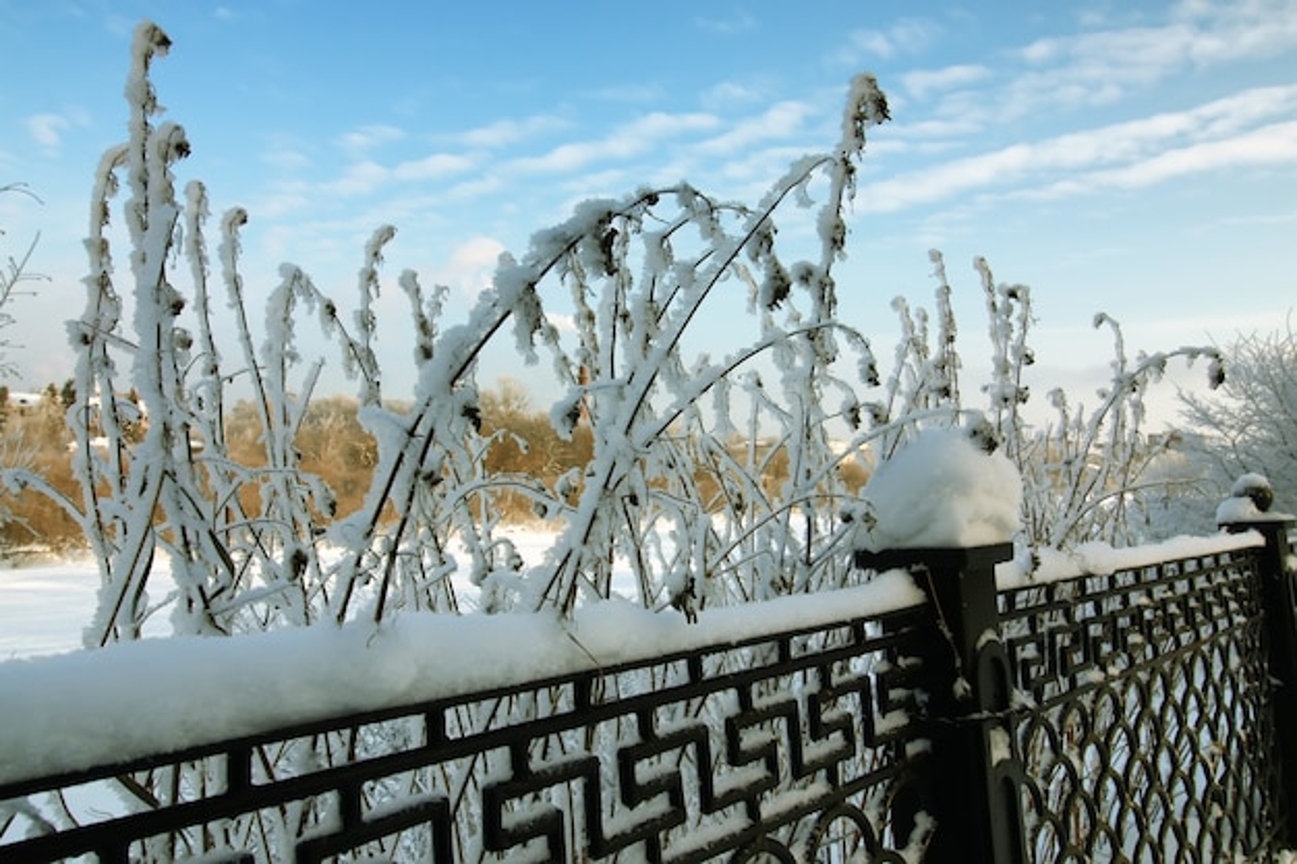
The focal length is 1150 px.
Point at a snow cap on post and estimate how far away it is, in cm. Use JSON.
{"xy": [941, 494], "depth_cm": 171.9}
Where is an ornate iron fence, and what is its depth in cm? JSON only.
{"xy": [1146, 713], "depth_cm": 230.6}
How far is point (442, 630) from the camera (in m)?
1.21
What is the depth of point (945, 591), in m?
1.75
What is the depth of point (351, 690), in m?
1.14
